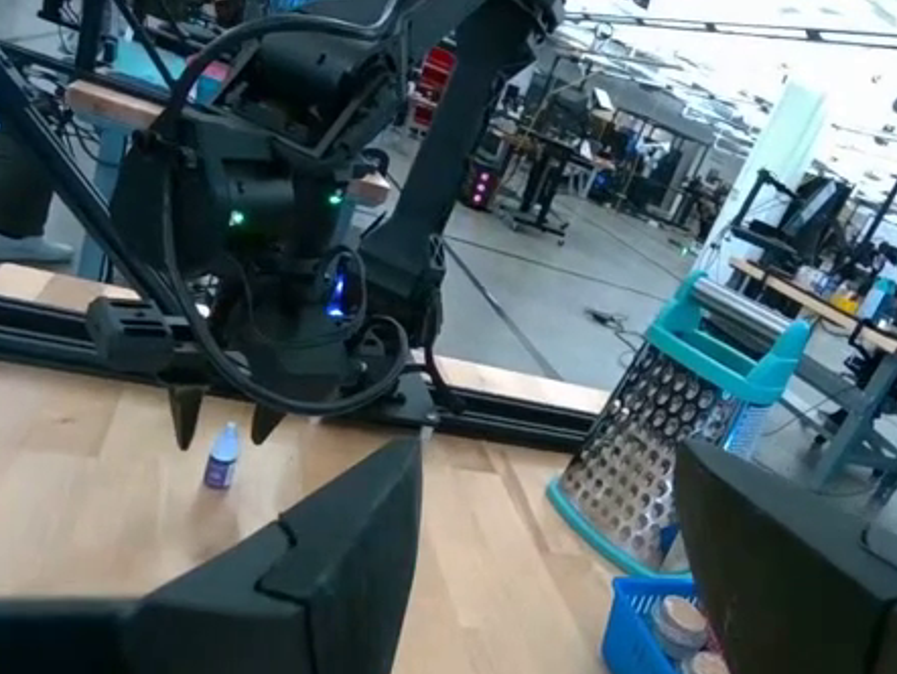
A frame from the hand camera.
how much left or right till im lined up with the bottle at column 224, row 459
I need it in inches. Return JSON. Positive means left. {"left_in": 7.9}
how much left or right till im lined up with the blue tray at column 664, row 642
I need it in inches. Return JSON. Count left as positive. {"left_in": -3.8}
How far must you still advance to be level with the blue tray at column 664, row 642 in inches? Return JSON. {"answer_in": 9.1}
